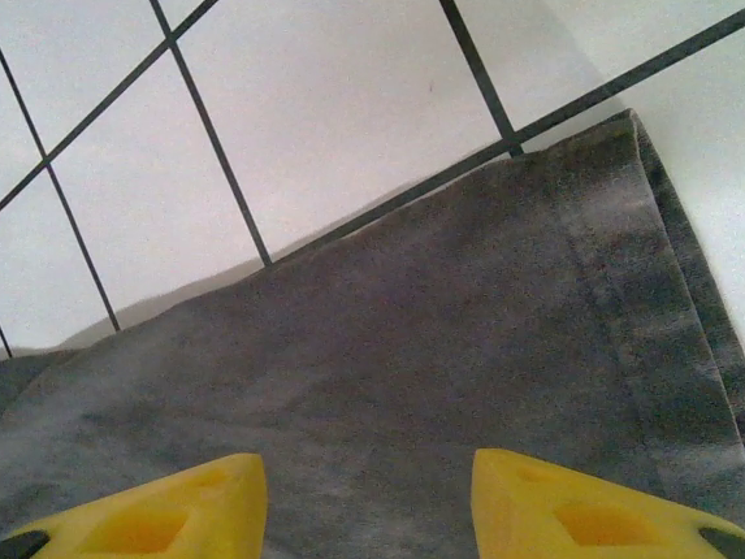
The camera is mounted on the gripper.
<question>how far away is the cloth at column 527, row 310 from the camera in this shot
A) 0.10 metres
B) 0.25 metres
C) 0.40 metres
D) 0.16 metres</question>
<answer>D</answer>
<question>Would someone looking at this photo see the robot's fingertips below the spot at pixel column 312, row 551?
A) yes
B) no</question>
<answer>B</answer>
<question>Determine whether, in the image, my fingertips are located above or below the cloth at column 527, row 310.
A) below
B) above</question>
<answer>A</answer>
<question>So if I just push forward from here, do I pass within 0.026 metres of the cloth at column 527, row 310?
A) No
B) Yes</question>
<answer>A</answer>
